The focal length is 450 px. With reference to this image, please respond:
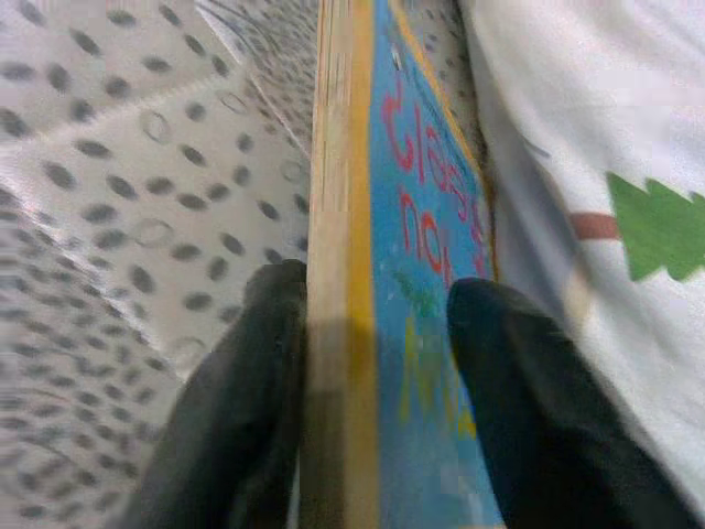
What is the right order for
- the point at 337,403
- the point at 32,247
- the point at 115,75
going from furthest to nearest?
1. the point at 115,75
2. the point at 32,247
3. the point at 337,403

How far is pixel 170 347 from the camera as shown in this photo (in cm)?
11.7

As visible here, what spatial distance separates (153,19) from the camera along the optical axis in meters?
0.142

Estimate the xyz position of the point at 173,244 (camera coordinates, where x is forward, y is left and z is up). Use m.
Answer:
(0.125, 0.051, 0.005)

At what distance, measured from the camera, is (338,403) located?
76 millimetres

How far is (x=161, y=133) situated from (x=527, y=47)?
172 mm

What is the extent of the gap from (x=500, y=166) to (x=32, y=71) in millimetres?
200

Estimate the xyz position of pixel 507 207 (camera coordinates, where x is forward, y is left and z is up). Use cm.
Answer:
(23.1, -7.9, 2.7)

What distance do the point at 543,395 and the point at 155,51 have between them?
0.144 m

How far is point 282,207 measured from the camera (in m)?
0.148

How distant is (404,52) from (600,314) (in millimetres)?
127

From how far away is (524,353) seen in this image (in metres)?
0.069

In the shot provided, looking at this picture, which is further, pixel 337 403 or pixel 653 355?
pixel 653 355

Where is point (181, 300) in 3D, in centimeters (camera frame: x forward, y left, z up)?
(12.2, 4.7, -1.1)

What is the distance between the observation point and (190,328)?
121mm

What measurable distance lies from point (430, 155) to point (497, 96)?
0.088 m

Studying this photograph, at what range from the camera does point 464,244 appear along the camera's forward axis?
19.8 centimetres

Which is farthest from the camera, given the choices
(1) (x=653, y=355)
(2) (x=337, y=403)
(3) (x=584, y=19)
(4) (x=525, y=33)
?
(4) (x=525, y=33)

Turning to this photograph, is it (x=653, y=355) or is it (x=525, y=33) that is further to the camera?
(x=525, y=33)

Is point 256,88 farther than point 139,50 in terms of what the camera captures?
Yes

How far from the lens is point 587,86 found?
0.177m

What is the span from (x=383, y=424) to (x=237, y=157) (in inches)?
3.85

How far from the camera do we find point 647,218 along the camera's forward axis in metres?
0.158
